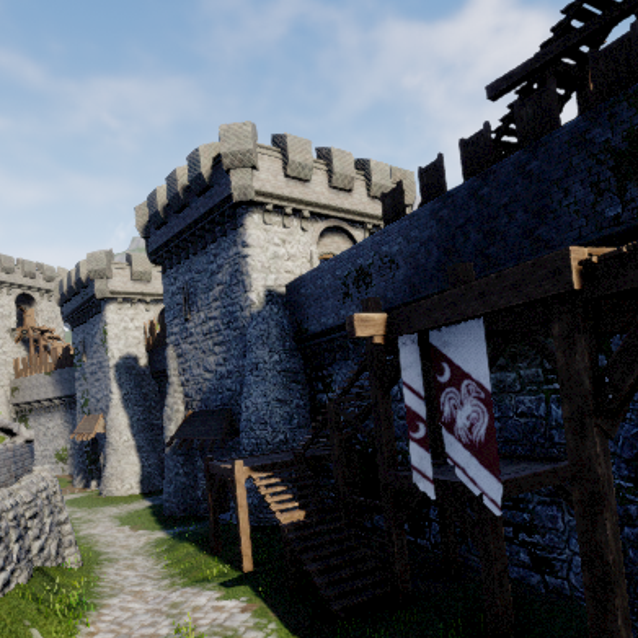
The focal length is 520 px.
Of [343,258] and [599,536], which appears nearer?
[599,536]

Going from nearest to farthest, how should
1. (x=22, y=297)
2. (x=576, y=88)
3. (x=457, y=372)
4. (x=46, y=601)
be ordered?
(x=457, y=372), (x=46, y=601), (x=576, y=88), (x=22, y=297)

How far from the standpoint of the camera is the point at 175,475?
2747cm

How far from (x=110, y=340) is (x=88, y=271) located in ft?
16.2

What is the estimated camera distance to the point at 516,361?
12.7 metres

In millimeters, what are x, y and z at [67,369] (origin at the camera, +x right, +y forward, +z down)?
(-23072, 49711, 4965)

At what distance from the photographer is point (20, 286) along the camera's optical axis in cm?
5963

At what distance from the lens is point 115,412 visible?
123 ft

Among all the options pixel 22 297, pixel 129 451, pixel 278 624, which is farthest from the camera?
pixel 22 297

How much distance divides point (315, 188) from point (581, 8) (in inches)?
550

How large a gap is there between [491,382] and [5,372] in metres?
56.9

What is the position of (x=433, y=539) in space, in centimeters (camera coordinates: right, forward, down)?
(357, 1544, 689)

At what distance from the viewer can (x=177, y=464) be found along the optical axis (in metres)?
27.6

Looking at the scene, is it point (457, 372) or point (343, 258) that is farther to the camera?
point (343, 258)

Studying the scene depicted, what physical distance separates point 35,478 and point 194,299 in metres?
12.6

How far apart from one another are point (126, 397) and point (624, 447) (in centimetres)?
3605

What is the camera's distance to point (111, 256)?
39081 mm

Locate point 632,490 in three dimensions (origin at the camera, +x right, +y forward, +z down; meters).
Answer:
(4.11, 6.38, 2.25)

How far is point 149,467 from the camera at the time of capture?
37341mm

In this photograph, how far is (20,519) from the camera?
13.3 m

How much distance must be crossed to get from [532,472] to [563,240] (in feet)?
16.3

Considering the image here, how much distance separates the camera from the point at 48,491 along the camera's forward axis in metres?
16.3

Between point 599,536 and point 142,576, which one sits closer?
point 599,536
